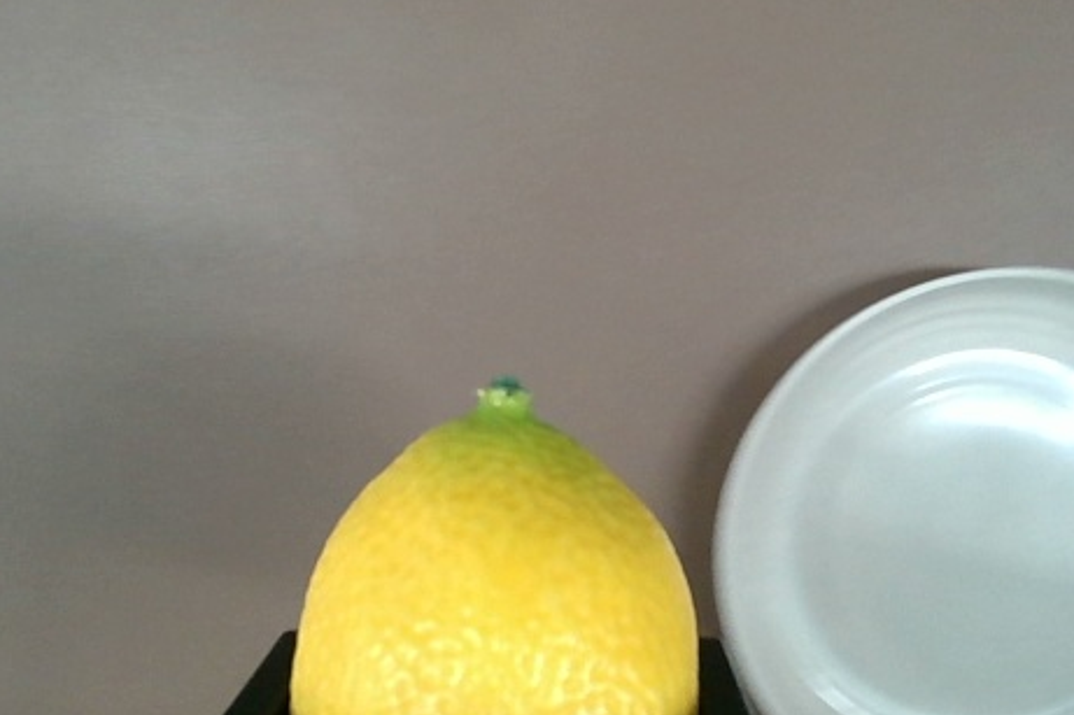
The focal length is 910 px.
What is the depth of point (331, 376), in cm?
33.9
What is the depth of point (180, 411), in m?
0.343
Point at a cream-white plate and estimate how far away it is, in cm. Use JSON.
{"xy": [1005, 548], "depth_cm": 32.3}
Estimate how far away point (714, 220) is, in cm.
32.7
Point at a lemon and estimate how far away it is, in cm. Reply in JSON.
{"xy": [497, 653], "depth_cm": 11.8}
